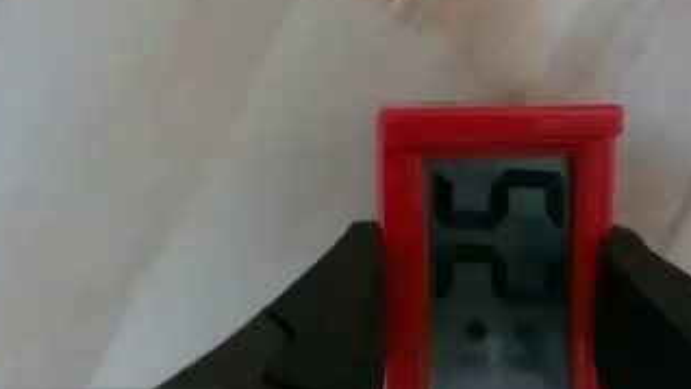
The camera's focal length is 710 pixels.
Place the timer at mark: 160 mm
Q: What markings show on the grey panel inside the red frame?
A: It shows dark, blocky segments like those of digital numbers.
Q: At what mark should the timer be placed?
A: The timer should be placed at the 160 mm mark.
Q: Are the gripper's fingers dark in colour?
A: Yes, they are black.
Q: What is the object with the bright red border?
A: It is a small digital device with an LCD screen.
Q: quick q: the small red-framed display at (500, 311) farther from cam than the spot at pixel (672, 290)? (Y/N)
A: Y
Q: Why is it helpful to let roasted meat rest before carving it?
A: Resting helps the meat hold on to more of its juices when it is cut.
